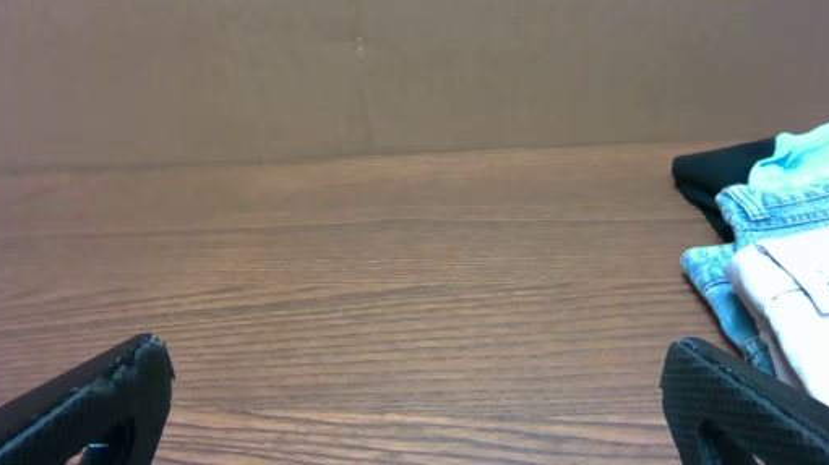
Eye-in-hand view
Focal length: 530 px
Prompt: By how much should the gripper move forward to bring its tips level with the denim shorts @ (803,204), in meters?
Response: 0.251

Prompt: Is the gripper to the left of the denim shorts in the image? Return a boolean.
Response: true

